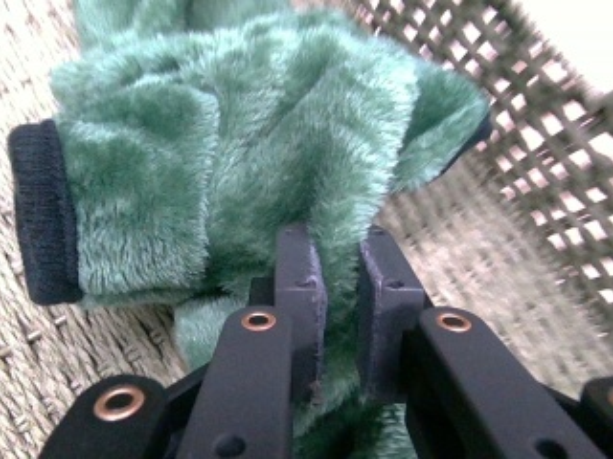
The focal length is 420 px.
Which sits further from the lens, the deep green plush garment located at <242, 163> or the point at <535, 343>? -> I'd go with the point at <535, 343>.
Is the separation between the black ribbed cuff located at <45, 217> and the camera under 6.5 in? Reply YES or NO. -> YES
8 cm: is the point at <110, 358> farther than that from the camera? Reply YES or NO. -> YES
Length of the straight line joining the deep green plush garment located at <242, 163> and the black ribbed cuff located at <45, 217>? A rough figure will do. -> About 5 cm.
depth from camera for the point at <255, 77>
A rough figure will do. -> Roughly 11 cm from the viewpoint.
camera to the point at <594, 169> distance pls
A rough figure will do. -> Looks like 14 cm.
